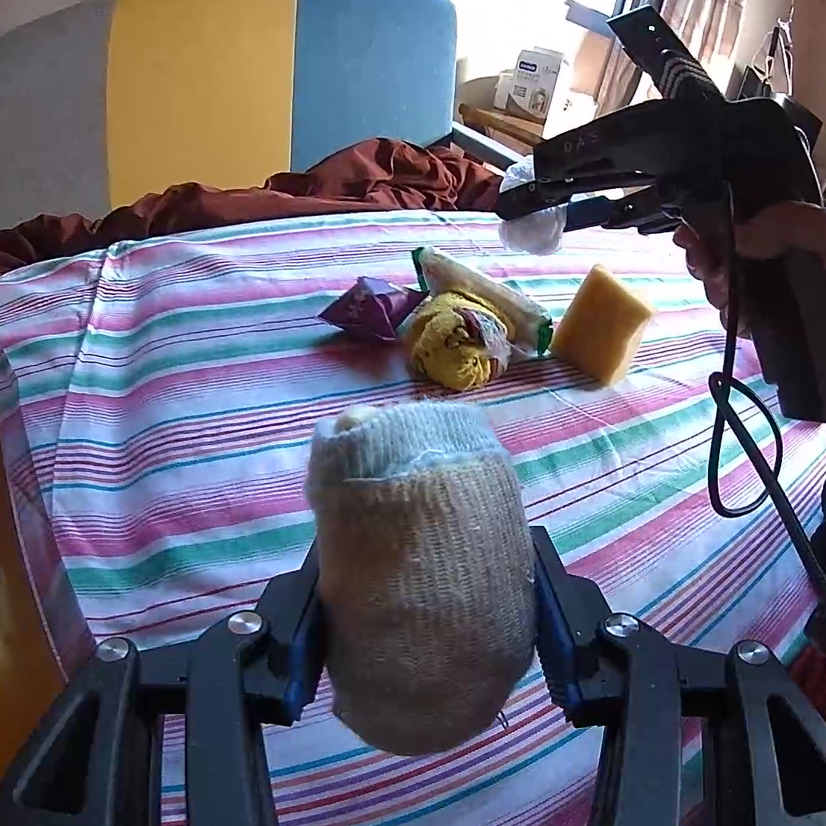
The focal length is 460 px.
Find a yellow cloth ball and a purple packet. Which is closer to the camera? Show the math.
Yellow cloth ball: pixel (457, 341), depth ≈ 24.9 cm
Purple packet: pixel (369, 309), depth ≈ 28.2 cm
Depths: 24.9 < 28.2
Closer: yellow cloth ball
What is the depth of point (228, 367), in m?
0.26
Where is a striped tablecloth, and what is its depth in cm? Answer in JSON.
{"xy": [196, 431], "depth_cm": 21.9}
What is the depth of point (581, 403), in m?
0.30
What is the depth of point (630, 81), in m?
1.23
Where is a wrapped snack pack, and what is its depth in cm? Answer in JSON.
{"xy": [487, 289], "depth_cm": 29.3}
